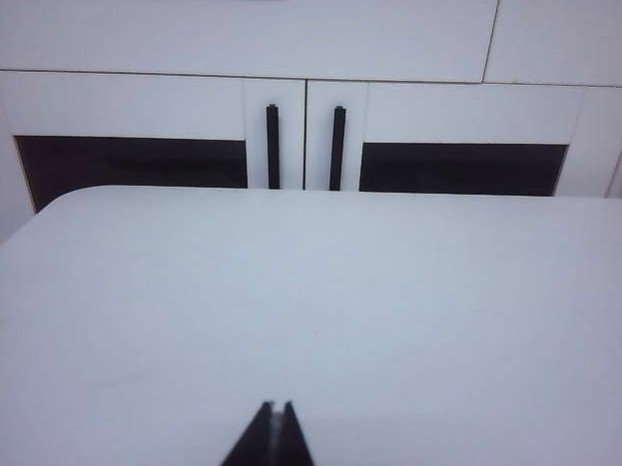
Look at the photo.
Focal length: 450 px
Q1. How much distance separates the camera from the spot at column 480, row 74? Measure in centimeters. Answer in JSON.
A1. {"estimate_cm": 51.2}

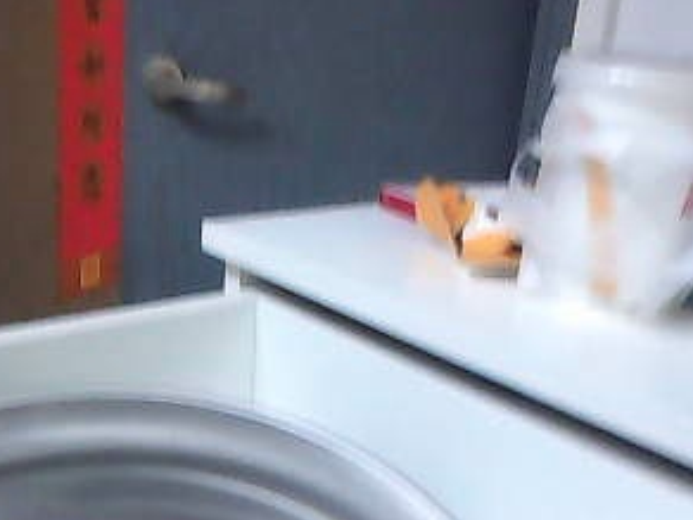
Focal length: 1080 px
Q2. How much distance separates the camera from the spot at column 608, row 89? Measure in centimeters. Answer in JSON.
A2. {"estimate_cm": 53.8}

